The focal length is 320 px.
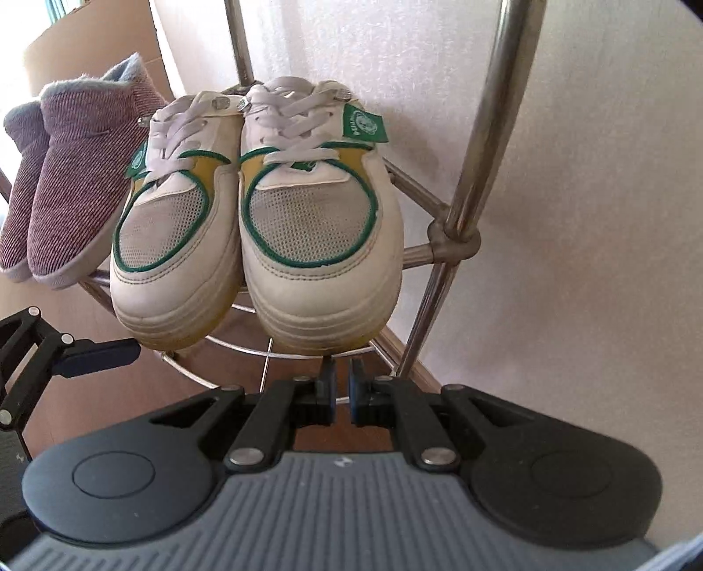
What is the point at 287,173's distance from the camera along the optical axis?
4.99 inches

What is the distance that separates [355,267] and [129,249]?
10.4 centimetres

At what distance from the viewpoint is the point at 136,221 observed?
0.132 m

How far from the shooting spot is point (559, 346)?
0.237m

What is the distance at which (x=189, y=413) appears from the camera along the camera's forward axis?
7.4 cm

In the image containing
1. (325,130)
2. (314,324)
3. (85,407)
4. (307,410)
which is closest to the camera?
(307,410)

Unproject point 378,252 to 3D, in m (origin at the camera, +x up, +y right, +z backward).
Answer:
(0.011, 0.013, -0.121)

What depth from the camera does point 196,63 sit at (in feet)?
1.921

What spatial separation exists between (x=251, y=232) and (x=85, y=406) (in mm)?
772

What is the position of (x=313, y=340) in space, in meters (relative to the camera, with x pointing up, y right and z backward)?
(-0.022, -0.011, -0.120)

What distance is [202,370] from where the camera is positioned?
23.61 inches

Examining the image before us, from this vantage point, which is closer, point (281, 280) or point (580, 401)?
point (281, 280)

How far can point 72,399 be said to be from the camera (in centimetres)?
55.5

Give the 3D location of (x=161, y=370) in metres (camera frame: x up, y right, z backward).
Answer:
(-0.187, -0.383, -0.601)

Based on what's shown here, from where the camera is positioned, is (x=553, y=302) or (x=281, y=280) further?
(x=553, y=302)

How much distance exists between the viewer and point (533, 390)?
29.7cm

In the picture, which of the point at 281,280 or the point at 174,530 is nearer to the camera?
the point at 174,530

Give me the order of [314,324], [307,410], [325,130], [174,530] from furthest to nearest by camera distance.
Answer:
1. [325,130]
2. [314,324]
3. [307,410]
4. [174,530]

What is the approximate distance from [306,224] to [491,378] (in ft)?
1.105

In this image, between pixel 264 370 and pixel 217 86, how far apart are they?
1.891 feet

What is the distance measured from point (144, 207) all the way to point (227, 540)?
145 mm

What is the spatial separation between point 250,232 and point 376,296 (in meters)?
0.054

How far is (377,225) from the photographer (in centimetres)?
12.3
